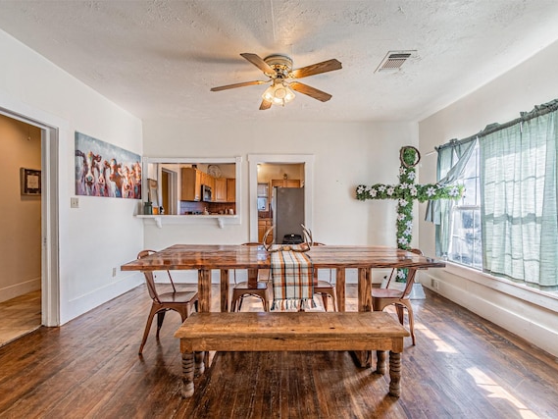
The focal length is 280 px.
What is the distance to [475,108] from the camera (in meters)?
3.21

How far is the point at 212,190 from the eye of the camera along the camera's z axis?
6603mm

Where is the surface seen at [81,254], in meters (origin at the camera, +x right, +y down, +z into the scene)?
(-2.18, 0.50, 3.23)

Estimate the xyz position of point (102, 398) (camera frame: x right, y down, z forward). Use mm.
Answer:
(-1094, 1177, 1801)

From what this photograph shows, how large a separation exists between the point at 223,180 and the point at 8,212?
3.97 metres

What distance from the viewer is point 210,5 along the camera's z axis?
76.3 inches

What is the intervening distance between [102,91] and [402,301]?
156 inches

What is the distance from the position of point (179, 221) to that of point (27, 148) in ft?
7.42

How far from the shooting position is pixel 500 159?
275 centimetres

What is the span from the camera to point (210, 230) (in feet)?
15.0

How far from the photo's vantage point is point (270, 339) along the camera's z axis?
174cm

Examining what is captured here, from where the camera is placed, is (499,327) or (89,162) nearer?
(499,327)

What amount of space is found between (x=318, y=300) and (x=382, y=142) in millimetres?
2694

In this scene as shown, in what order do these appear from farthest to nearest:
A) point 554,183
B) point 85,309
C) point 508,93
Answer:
1. point 85,309
2. point 508,93
3. point 554,183

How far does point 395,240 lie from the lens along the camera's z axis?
14.7ft

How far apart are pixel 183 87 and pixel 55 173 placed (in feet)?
5.18

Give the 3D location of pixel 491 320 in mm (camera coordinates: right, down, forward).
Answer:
(2211, 1149, 2867)

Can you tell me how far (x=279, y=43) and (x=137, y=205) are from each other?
129 inches

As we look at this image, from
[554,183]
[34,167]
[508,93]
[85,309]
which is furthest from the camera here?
[34,167]

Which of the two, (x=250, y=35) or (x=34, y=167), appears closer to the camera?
(x=250, y=35)

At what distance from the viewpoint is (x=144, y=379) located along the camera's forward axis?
200 centimetres

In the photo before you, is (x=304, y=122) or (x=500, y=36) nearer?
(x=500, y=36)

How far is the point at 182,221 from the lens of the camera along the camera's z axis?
4.57 m
